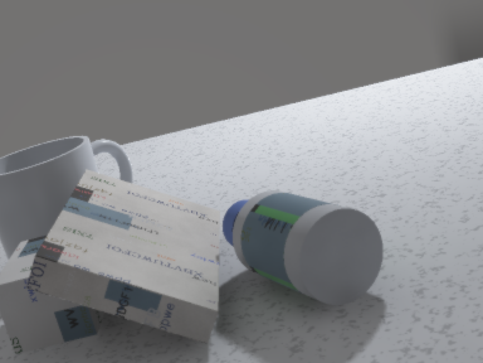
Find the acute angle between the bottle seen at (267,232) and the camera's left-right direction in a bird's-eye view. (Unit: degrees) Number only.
62
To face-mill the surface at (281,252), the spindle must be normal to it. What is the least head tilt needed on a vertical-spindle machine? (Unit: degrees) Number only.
71
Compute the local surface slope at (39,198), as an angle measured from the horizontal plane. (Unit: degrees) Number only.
88
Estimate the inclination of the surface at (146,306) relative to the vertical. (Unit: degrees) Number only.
0
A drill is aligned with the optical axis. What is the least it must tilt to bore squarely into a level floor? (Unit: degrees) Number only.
75
